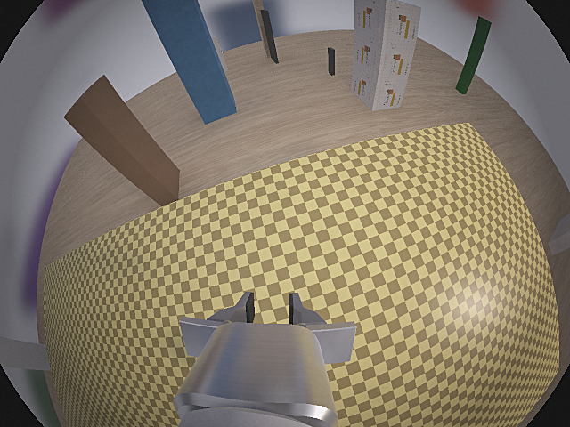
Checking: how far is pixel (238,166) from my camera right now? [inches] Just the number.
57.2

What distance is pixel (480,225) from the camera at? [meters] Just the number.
0.273

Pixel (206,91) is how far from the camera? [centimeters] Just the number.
146.5

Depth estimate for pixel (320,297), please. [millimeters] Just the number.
281

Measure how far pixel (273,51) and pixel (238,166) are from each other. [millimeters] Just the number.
1904

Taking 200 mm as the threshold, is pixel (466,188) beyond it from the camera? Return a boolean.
true

